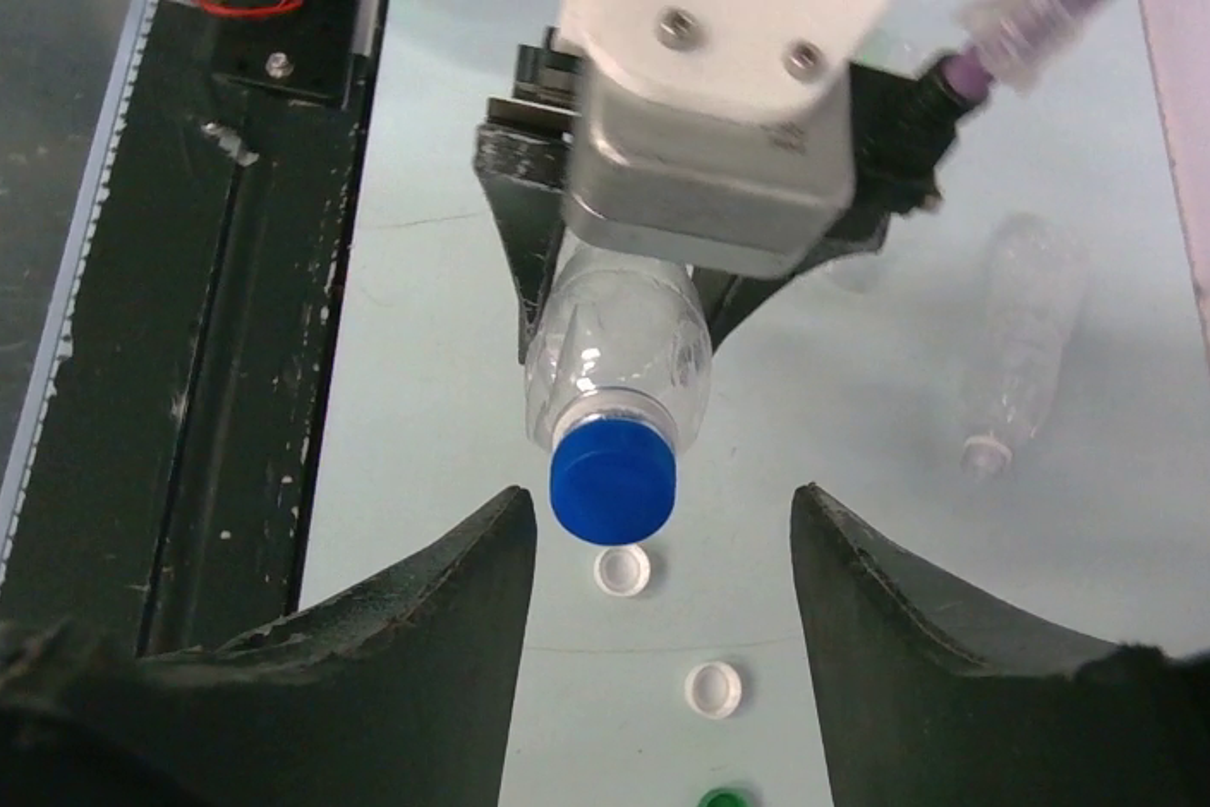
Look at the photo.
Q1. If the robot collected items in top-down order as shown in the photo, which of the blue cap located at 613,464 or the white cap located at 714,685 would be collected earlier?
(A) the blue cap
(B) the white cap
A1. A

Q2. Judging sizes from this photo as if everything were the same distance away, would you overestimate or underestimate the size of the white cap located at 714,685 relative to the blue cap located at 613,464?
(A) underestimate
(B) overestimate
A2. A

